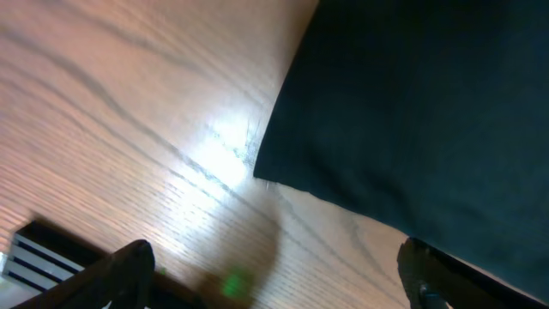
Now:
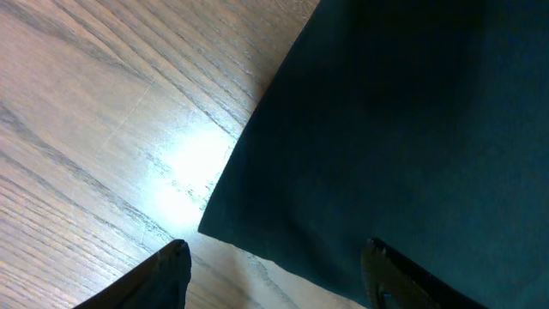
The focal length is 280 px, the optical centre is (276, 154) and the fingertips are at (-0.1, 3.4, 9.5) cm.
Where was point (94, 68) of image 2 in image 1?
[167, 66]
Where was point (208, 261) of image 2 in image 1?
[251, 201]
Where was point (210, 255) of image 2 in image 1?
[252, 197]
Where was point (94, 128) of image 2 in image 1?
[168, 109]
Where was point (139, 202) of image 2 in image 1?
[200, 158]
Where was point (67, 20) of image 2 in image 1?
[149, 34]
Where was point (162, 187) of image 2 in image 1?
[216, 147]
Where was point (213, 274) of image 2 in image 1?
[254, 211]
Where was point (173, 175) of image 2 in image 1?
[222, 138]
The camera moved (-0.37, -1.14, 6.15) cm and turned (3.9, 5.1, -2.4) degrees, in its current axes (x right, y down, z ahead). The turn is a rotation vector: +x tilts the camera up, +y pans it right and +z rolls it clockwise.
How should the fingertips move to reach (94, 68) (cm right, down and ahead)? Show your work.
In image 1: (167, 66)
Lens distortion: small
With the camera's turn undone = (167, 66) rotated by (-3.9, -5.1, 2.4) degrees = (143, 79)
Disparity in x = 143 − 94 = 49 px
Pixels from centre = 143 − 276 = -133 px
Depth = (focal length × move right − pixels from centre × move ahead) / disparity = (280 × (-0.37) − (-133) × 6.15) / 49 = (-103.6 − (-817.95)) / 49 = 714.35 / 49 = 14.6 cm
Right of the camera ≈ -9.6 cm
Down from the camera ≈ -4.6 cm
Offset = (right, down, depth) − fingertips = (-9.6, -4.6, 14.6) − (-0.1, 3.4, 9.5) = (-9.5, -8.0, 5.1) cm
Is that point where the fingertips would close? no
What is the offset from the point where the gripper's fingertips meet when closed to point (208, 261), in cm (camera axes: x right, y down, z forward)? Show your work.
In image 1: (251, 201)
Lens distortion: small
With the camera's turn undone = (251, 201) rotated by (-3.9, -5.1, 2.4) degrees = (223, 220)
Disparity in y = 220 − 261 = -41 px
Pixels from centre = 220 − 154 = 66 px
Depth = (focal length × move down − pixels from centre × move ahead) / disparity = (280 × (-1.14) − 66 × 6.15) / (-41) = (-319.2 − 405.9) / (-41) = -725.1 / (-41) = 17.7 cm
Right of the camera = (x − centre x) × depth / focal length = (208 − 276) × 17.7 / 280 = -4.3 cm
Down from the camera = (y − centre y) × depth / focal length = (261 − 154) × 17.7 / 280 = 6.8 cm
Offset = (right, down, depth) − fingertips = (-4.3, 6.8, 17.7) − (-0.1, 3.4, 9.5) = (-4.2, 3.4, 8.2) cm
Is that point where the fingertips would close? no
